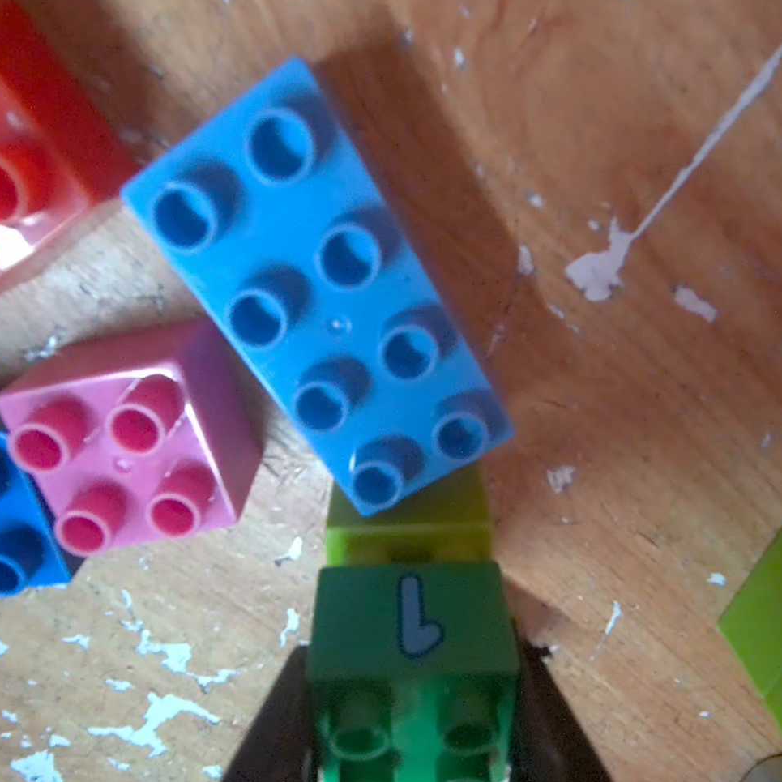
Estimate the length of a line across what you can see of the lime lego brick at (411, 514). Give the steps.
Real size ~ 3.0 cm
Edge pixels: (326, 518), (489, 512)
Size in the image = sqrt((489 - 326)**2 + (518 - 512)**2) = 163 px
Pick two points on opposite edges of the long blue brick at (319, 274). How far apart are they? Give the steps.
Real size ~ 6.0 cm
Edge pixels: (208, 123), (460, 465)
Size in the image = sqrt((460 - 208)**2 + (465 - 123)**2) = 425 px
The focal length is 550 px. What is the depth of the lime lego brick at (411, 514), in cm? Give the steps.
Depth = focal length * real size / size in the image = 550 * 3.0 / 163 = 10.1 cm
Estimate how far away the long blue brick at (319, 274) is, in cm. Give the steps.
Depth = focal length * real size / size in the image = 550 * 6.0 / 425 = 7.8 cm
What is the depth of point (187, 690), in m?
0.143
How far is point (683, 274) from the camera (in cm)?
10.2
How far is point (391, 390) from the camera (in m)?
0.088
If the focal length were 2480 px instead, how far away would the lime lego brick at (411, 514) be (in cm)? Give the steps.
Depth = focal length * real size / size in the image = 2480 * 3.0 / 163 = 45.6 cm
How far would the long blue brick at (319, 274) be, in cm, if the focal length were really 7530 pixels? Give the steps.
Depth = focal length * real size / size in the image = 7530 * 6.0 / 425 = 106.3 cm
